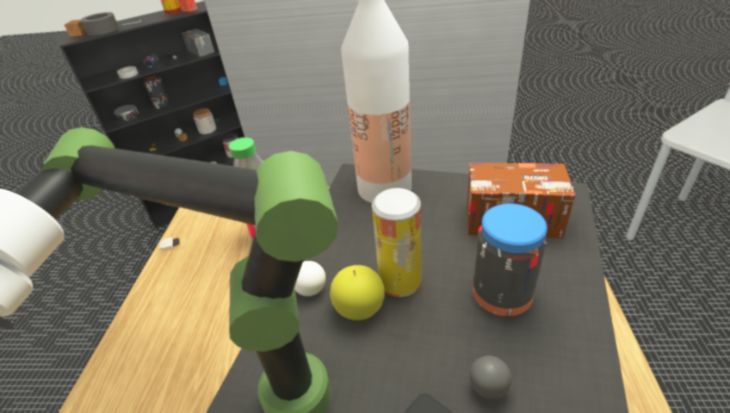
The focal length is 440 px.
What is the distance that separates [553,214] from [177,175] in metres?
0.456

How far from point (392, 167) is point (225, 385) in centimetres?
36.0

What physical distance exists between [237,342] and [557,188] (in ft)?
1.413

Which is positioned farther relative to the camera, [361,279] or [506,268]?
[361,279]

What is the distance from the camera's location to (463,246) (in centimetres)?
60.0

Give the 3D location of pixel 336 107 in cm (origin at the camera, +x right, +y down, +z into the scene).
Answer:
(-6.6, -22.7, 100.8)

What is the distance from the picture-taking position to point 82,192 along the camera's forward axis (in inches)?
17.18

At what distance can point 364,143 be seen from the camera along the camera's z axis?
2.047 ft

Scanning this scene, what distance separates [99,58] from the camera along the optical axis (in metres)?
1.728

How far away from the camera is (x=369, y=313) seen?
49.6 cm

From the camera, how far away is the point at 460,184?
0.708 m

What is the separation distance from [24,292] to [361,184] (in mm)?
434

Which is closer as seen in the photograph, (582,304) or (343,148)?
(582,304)

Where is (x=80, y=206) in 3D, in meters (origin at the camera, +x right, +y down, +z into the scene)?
(-1.451, 0.002, 2.232)

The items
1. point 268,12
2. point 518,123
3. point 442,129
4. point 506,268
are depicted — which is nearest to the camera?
point 506,268

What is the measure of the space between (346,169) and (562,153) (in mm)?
1803

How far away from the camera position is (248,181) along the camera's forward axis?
0.988 ft

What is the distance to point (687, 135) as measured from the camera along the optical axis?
4.749ft

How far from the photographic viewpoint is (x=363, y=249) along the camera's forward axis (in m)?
0.611

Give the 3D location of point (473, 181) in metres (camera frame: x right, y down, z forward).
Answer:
(0.145, -0.033, 0.584)

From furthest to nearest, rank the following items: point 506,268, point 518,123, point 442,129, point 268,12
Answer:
point 518,123, point 442,129, point 268,12, point 506,268

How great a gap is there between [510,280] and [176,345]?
0.388m
